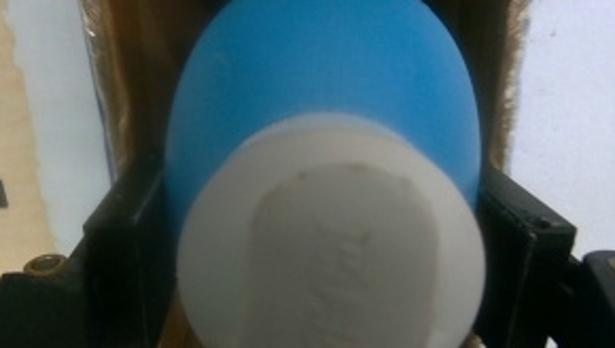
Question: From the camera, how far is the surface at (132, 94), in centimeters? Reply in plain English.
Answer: The surface at (132, 94) lies at roughly 11.4 cm from the camera.

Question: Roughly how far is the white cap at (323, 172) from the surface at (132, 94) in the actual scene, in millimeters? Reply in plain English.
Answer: The real-world distance between the white cap at (323, 172) and the surface at (132, 94) is approximately 72 mm.

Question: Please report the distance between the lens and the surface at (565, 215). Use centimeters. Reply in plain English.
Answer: The distance from the camera to the surface at (565, 215) is 28.9 cm.

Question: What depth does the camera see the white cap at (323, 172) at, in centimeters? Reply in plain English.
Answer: Seen from the camera, the white cap at (323, 172) lies at a depth of 6.3 cm.

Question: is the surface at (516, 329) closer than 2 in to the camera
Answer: No.

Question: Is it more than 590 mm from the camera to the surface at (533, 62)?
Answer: No.

